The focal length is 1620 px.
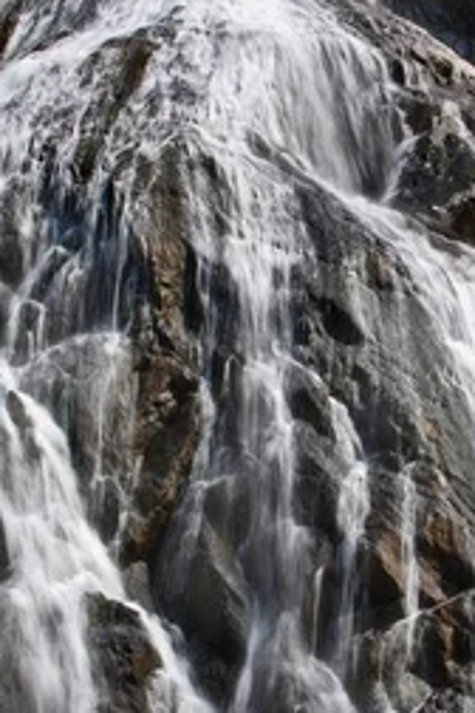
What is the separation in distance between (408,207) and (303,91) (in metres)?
2.51

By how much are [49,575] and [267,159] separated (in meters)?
6.12

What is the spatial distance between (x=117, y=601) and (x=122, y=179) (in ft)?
17.2

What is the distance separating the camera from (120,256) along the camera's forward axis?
16949 millimetres

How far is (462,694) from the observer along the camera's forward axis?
13962 mm

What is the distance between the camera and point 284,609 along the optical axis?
571 inches

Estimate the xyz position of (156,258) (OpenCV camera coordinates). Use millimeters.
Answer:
(-821, -993, 16813)

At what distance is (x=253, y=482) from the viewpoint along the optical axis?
1532 centimetres

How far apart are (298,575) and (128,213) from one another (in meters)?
4.62

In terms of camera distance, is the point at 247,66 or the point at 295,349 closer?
the point at 295,349

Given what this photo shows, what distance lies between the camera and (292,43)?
21566 mm

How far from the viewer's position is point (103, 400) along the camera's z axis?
52.1ft

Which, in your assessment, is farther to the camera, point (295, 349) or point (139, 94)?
point (139, 94)

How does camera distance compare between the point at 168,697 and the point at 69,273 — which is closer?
the point at 168,697

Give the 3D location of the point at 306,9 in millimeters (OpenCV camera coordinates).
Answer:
(975, -4802, 22904)

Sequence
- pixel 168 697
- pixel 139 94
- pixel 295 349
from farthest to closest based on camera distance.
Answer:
pixel 139 94, pixel 295 349, pixel 168 697

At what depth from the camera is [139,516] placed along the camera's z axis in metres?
15.2

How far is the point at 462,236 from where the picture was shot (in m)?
19.2

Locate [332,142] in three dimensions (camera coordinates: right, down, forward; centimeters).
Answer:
(122, -272, 2094)

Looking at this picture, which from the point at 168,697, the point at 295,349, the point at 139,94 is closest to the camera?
the point at 168,697

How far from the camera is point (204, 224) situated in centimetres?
1720

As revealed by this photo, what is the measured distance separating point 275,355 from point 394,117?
227 inches

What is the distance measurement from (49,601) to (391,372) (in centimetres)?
432
